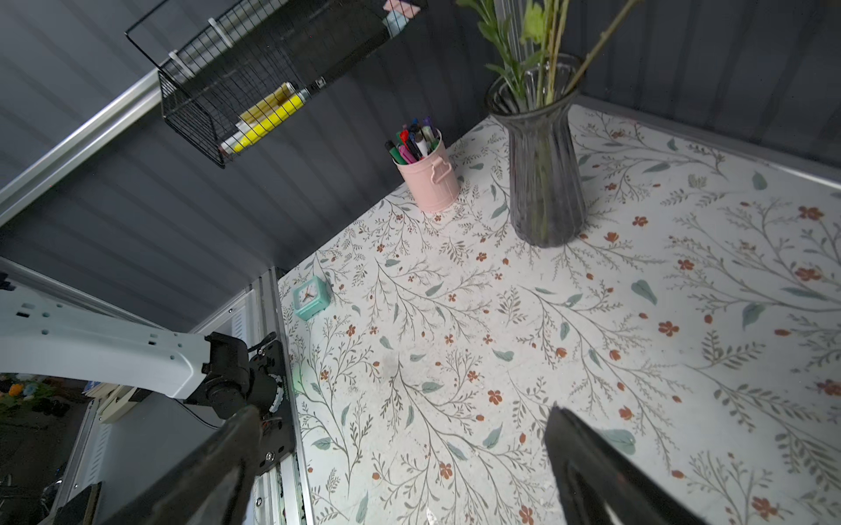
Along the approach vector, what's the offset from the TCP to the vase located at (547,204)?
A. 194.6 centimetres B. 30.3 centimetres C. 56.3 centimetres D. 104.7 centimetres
B.

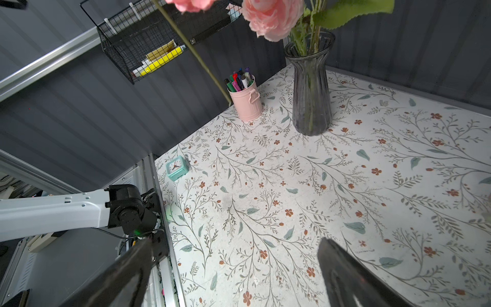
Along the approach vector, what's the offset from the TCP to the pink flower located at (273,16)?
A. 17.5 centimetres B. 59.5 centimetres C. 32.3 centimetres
A.

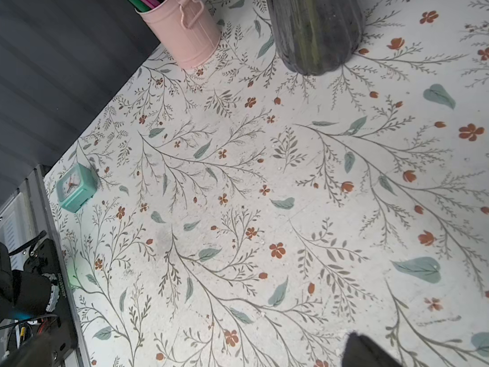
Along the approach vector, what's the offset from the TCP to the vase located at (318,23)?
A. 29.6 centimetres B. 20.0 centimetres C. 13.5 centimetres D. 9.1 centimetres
A.

